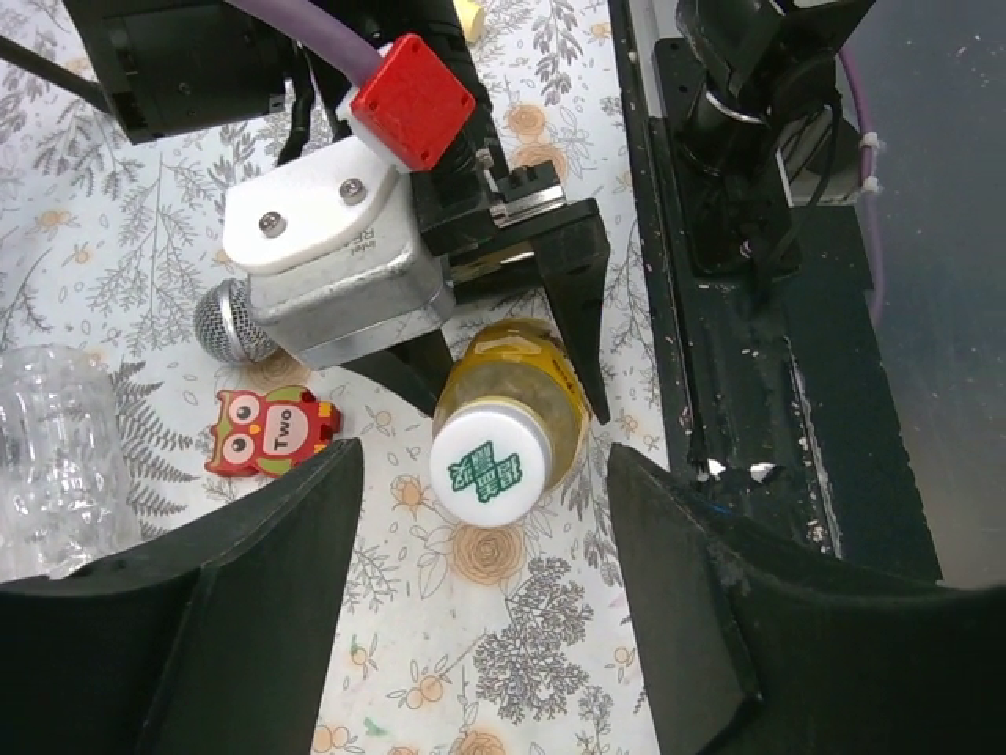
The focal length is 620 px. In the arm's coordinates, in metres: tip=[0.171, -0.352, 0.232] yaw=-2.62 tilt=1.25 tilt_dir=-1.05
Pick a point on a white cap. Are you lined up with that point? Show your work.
White cap: pixel (491, 455)
Going straight down, the gripper lands at: (497, 553)
Offset right in the image ≈ 0.001 m
Offset up in the image ≈ 0.000 m
Image right, in the arm's axes = (cos(yaw), sin(yaw)) = (cos(-2.62), sin(-2.62)) = (-0.867, -0.498)
Image up, in the arm's axes = (-sin(yaw), cos(yaw)) = (0.498, -0.867)
Move = offset right · image right + offset up · image up = 0.001 · (-0.867, -0.498) + 0.000 · (0.498, -0.867) = (-0.001, 0.000) m
New position = tip + move = (0.171, -0.352) + (-0.001, 0.000) = (0.170, -0.352) m
Length of the move = √((-0.001)² + 0.000²) = 0.001 m
Lined up (within 0.02 m)? 0.001 < 0.02, so yes
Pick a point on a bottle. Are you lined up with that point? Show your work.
Bottle: pixel (511, 417)
Going straight down, the gripper lands at: (497, 553)
Offset right in the image ≈ 0.006 m
Offset up in the image ≈ 0.009 m
Image right, in the arm's axes = (cos(yaw), sin(yaw)) = (cos(-2.62), sin(-2.62)) = (-0.867, -0.498)
Image up, in the arm's axes = (-sin(yaw), cos(yaw)) = (0.498, -0.867)
Move = offset right · image right + offset up · image up = 0.006 · (-0.867, -0.498) + 0.009 · (0.498, -0.867) = (-0.001, -0.011) m
New position = tip + move = (0.171, -0.352) + (-0.001, -0.011) = (0.170, -0.363) m
Length of the move = √((-0.001)² + (-0.011)²) = 0.011 m
Lined up (within 0.02 m)? 0.011 < 0.02, so yes
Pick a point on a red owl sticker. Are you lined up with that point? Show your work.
Red owl sticker: pixel (268, 436)
Going straight down, the gripper lands at: (497, 553)
Offset right in the image ≈ -0.129 m
Offset up in the image ≈ 0.062 m
Image right, in the arm's axes = (cos(yaw), sin(yaw)) = (cos(-2.62), sin(-2.62)) = (-0.867, -0.498)
Image up, in the arm's axes = (-sin(yaw), cos(yaw)) = (0.498, -0.867)
Move = offset right · image right + offset up · image up = -0.129 · (-0.867, -0.498) + 0.062 · (0.498, -0.867) = (0.143, 0.010) m
New position = tip + move = (0.171, -0.352) + (0.143, 0.010) = (0.314, -0.342) m
Length of the move = √(0.143² + 0.010²) = 0.143 m
Lined up (within 0.02 m)? 0.143 ≥ 0.02, so no
